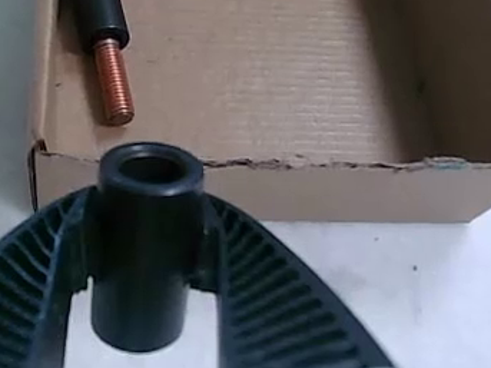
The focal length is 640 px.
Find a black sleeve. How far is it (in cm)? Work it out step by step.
Position in the image: (146, 249)
Endpoints: (153, 143), (153, 351)
Size in the image = 351 - 143 = 208 px
True size ~ 4.4 cm
Depth = focal length * true size / size in the image = 640 * 4.4 / 208 = 13.5 cm
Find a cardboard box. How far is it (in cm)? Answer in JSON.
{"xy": [387, 176], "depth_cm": 19.5}
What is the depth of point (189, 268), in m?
0.129
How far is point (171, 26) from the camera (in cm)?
26.3
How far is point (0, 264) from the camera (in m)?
0.106
